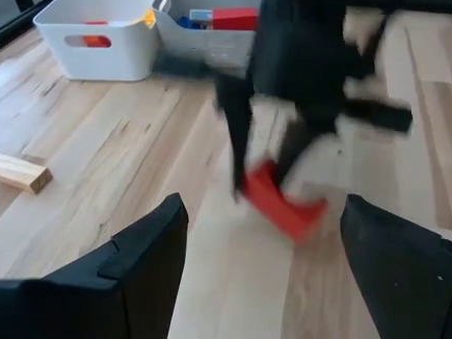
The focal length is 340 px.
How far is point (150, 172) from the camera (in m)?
0.34
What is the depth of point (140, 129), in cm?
38.3
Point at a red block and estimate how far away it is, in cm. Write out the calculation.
Pixel: (294, 217)
Opposite edges: (248, 174), (315, 224)
Span in the image = √((315 - 248)² + (224 - 174)²) = 84 px
Real span ≈ 6.1 cm
Distance = focal length · real span / span in the image = 340 · 6.1 / 84 = 24.7 cm
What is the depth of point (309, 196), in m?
0.31
